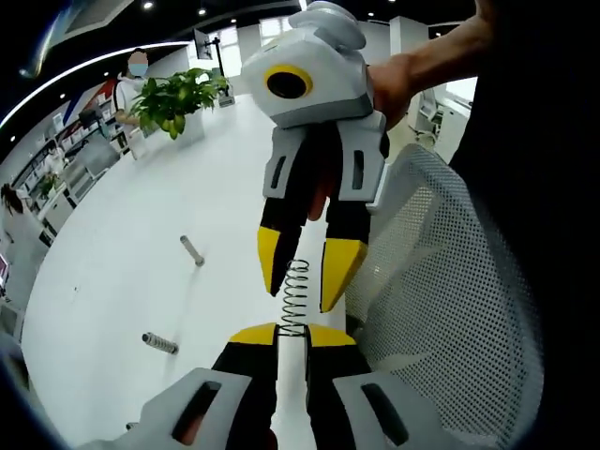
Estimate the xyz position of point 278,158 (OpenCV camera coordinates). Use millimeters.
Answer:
(-13, -57, 144)

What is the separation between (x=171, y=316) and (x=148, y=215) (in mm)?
280

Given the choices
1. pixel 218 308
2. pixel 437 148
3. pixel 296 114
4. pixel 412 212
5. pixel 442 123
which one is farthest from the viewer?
pixel 437 148

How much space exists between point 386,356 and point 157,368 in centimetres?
29.9

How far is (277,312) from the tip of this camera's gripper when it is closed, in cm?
11.9

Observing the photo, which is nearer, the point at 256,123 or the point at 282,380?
the point at 282,380

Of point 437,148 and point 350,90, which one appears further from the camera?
point 437,148

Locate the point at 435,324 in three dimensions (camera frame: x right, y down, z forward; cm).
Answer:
(15.2, 9.9, 15.9)

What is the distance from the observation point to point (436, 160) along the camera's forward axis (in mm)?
156

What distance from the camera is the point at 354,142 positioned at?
113 mm

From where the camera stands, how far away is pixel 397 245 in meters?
0.230

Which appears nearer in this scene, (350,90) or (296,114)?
(350,90)

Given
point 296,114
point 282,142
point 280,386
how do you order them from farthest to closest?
point 280,386 > point 282,142 > point 296,114

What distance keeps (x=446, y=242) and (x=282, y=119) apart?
190 millimetres

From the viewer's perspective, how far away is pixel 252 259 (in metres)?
0.280

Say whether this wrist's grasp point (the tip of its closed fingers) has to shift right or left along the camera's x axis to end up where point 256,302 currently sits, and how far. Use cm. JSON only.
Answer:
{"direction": "left", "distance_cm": 5.2}

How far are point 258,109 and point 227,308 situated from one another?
3.347ft

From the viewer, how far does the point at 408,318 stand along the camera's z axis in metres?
0.198

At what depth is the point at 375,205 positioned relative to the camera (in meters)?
0.106

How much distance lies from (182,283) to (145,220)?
230mm

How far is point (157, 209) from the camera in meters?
0.383

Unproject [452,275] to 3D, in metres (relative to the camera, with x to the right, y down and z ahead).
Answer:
(0.159, 0.042, 0.152)

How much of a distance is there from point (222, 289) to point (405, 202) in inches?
10.16

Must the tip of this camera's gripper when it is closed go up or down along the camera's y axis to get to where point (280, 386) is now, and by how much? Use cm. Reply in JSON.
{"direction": "down", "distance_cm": 10.5}

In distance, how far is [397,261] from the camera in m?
0.230

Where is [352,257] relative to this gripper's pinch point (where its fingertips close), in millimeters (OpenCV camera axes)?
(29, -45, -7)

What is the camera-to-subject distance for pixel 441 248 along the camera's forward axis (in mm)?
167
